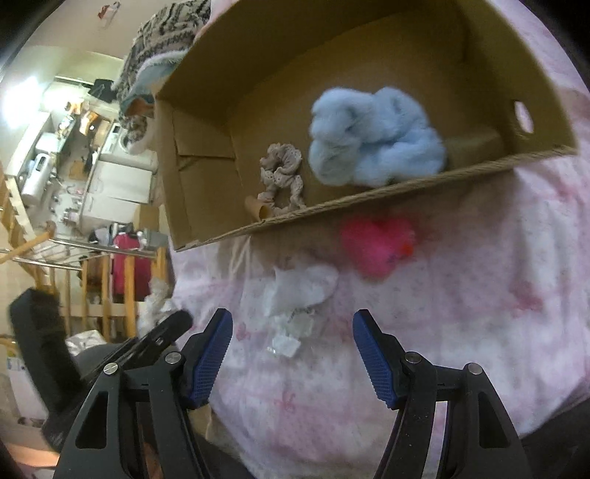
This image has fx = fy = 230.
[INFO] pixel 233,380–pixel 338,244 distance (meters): 0.197
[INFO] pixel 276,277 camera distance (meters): 0.143
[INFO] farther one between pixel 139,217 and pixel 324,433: pixel 139,217
